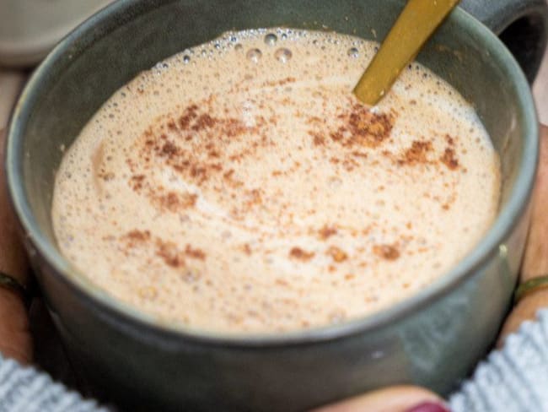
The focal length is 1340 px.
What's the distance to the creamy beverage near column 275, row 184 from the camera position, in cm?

That's 27.6 centimetres.

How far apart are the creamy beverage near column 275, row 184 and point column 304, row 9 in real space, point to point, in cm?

Roughly 5.1 centimetres in a straight line.

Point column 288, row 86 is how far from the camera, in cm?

30.3 centimetres from the camera.

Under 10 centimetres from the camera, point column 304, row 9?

No

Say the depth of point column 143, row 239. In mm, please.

Estimated at 266 millimetres.

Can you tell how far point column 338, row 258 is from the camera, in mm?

About 258 millimetres.

